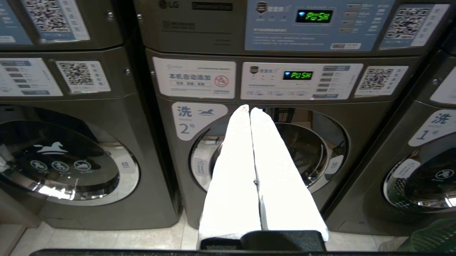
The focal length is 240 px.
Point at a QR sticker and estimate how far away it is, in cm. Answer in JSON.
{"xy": [409, 19], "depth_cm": 47.4}
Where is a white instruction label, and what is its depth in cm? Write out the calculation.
Position in the image: (192, 78)
Endpoints: (156, 76), (235, 80)
Apparent span = √((235 - 156)² + (80 - 76)²) = 79 px
True span ≈ 19.1 cm
Distance = focal length · true span / apparent span = 240 · 19.1 / 79 = 58.0 cm
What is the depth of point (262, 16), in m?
0.45
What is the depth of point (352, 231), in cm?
119.6
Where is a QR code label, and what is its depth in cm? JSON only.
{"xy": [83, 73], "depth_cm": 55.6}
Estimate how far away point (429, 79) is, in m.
0.60
